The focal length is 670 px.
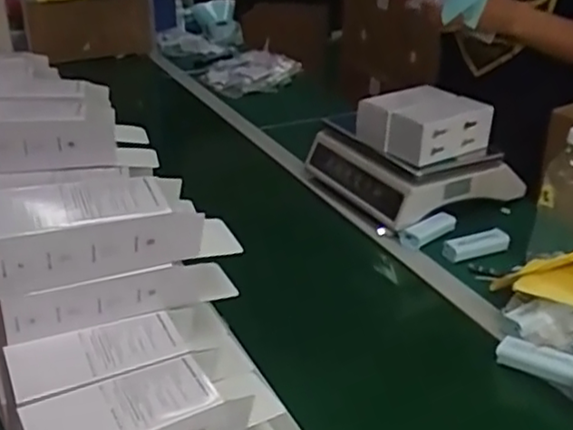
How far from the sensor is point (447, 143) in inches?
43.97

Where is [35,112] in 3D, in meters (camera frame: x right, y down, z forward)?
(-0.292, -0.119, 0.769)

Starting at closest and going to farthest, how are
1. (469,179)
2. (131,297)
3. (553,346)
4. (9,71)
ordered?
(131,297), (553,346), (9,71), (469,179)

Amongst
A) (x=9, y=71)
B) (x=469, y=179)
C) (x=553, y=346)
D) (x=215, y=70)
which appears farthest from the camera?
(x=215, y=70)

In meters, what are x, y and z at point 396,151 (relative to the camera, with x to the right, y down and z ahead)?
(0.186, -0.107, 1.153)

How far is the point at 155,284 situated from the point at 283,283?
26.56 inches

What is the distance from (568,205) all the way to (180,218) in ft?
2.139

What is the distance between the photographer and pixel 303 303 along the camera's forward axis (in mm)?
1314

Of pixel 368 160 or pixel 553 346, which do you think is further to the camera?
pixel 368 160

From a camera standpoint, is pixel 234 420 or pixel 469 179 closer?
pixel 234 420

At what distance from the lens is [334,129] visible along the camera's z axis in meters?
1.254

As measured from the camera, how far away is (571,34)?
1.203 m

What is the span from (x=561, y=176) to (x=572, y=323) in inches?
9.09

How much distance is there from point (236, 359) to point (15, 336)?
236 millimetres

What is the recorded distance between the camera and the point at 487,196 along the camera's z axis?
3.873 ft

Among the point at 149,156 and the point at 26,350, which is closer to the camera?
the point at 26,350

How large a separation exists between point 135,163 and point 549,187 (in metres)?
0.598

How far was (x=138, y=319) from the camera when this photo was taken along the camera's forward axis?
0.682 meters

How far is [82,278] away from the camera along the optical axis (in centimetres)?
61.1

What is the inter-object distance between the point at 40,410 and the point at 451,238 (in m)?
0.724

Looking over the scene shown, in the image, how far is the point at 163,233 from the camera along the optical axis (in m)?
0.624

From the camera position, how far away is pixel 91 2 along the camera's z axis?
1.858m

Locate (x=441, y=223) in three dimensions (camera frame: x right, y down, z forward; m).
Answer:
(0.254, 0.014, 1.125)
